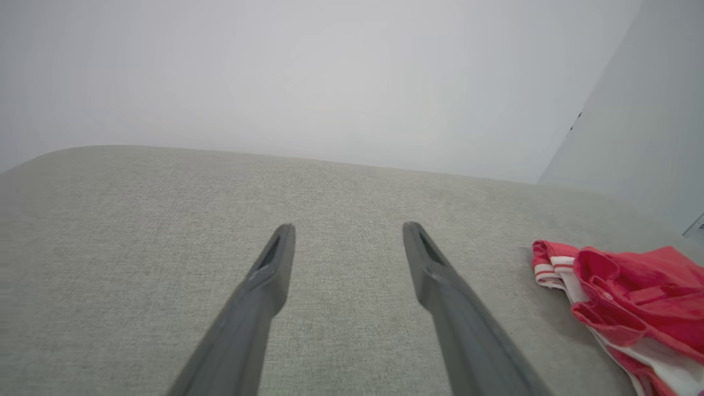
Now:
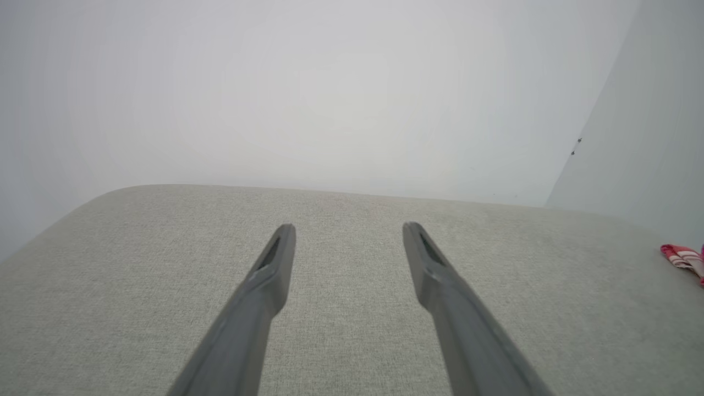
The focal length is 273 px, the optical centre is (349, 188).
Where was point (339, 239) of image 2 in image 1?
[321, 216]
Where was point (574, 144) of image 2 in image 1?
[573, 119]
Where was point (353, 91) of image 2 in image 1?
[342, 42]
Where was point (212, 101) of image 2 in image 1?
[170, 46]
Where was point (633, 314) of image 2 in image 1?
hidden
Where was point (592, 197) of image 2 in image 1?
[584, 175]
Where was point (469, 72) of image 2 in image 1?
[475, 28]
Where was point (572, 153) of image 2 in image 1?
[570, 128]
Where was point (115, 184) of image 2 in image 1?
[60, 144]
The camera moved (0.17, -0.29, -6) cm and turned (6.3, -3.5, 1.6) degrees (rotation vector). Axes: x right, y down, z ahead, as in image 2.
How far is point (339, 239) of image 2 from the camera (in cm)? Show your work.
Same point in image 1: (321, 216)
Lens distortion: small
With the camera's turn undone = (321, 216) rotated by (-6.3, 3.5, -1.6) degrees = (339, 247)
Parallax in y = 247 - 239 = 8 px, too small to triangulate
Estimated depth ≈ 34.9 cm
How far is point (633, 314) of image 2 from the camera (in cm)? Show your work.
Same point in image 1: hidden, so can't triangulate
Estimated depth ≈ 28.3 cm
